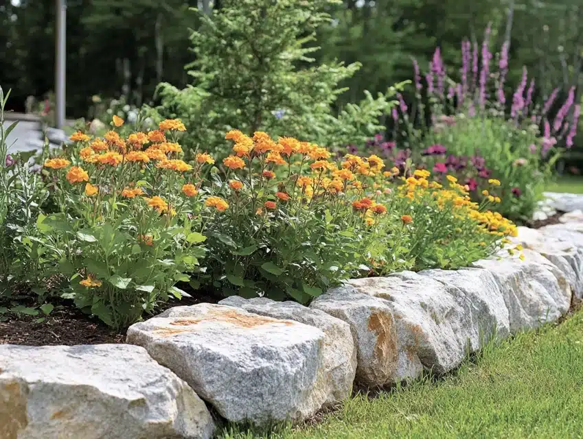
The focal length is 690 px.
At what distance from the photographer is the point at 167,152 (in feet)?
10.9

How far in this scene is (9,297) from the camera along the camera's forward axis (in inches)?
126

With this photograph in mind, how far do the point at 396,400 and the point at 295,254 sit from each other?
2.66 feet

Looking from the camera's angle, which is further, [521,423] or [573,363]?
[573,363]

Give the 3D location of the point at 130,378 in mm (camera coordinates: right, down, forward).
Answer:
(-546, 538, 2334)

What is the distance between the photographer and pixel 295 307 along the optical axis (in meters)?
3.13

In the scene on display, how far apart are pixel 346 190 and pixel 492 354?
1.17m

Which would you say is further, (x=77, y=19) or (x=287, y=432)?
(x=77, y=19)

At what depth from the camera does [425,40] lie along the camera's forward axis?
21.7 meters

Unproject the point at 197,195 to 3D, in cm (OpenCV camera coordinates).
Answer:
(-45, -12, 330)

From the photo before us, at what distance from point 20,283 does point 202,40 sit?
3.39 m

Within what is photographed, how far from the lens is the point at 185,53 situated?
79.8 feet

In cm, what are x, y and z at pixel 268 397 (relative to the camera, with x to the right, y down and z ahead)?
(-8, 66, 256)

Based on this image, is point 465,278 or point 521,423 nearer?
point 521,423

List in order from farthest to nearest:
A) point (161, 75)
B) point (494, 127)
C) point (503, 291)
1. point (161, 75)
2. point (494, 127)
3. point (503, 291)

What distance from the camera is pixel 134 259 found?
9.45 ft

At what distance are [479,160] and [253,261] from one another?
12.9ft

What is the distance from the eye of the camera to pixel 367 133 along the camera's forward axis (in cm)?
1164

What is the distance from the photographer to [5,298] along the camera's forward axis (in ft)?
10.5

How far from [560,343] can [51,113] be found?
43.1ft

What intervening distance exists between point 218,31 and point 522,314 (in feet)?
11.4

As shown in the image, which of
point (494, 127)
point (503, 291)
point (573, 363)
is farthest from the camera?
point (494, 127)

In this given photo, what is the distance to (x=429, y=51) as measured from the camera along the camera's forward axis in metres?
22.7
